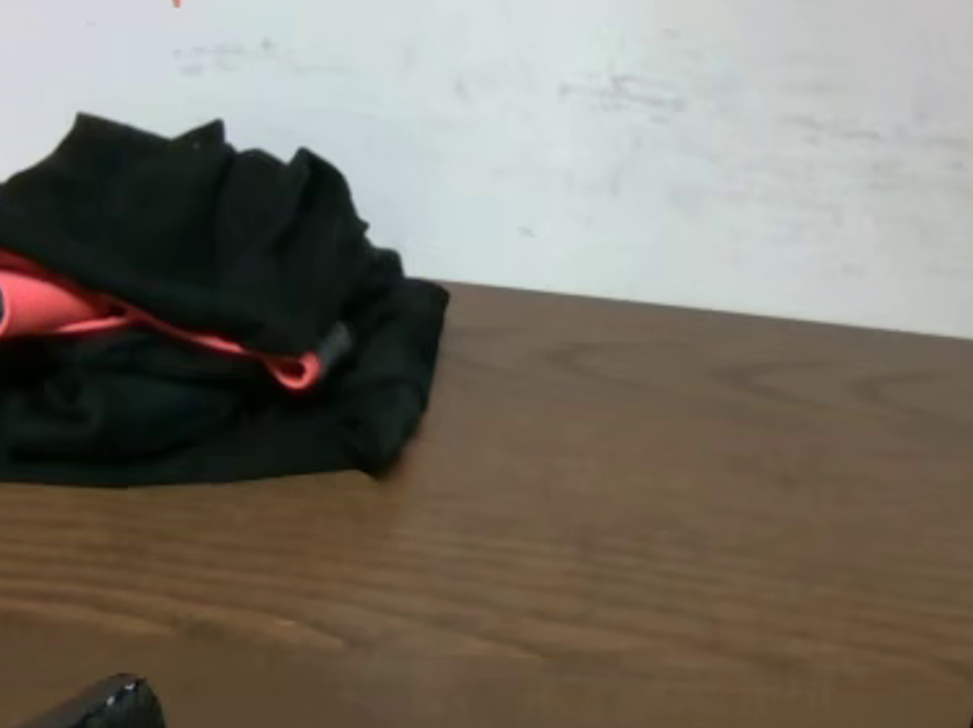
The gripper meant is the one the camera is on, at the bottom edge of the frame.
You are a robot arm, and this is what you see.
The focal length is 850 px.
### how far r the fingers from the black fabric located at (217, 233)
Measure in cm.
33.3 cm

